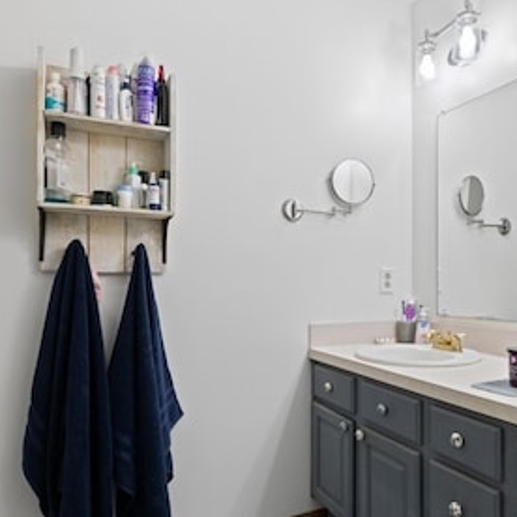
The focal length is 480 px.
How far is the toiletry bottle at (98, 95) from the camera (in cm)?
159.9
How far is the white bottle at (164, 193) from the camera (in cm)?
172.2
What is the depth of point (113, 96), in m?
1.62
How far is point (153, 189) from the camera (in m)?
1.70
